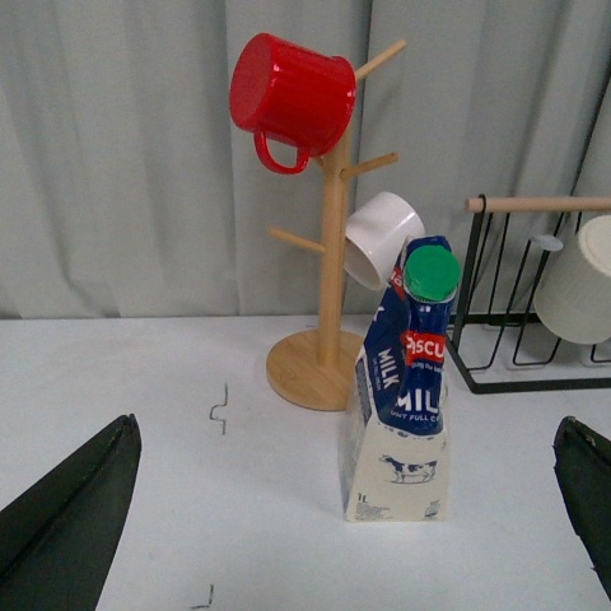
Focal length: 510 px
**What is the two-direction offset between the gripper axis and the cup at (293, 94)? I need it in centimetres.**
0.8 left, 2.7 up

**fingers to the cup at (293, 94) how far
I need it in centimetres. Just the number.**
29.0

